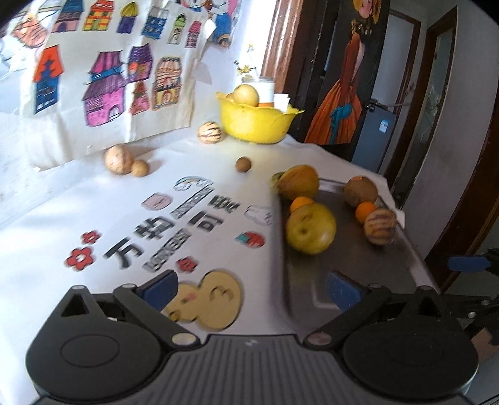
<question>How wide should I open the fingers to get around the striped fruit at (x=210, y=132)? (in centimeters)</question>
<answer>5.2 cm</answer>
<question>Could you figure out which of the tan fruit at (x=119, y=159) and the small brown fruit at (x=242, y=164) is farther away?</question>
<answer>The small brown fruit</answer>
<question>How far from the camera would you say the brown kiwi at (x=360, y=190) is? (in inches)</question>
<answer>12.7 in</answer>
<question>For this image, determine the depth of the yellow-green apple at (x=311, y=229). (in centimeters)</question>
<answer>21.2 cm</answer>
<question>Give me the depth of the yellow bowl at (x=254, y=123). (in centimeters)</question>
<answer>47.2 cm</answer>
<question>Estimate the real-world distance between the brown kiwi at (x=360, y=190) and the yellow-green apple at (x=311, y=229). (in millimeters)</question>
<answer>161 mm</answer>
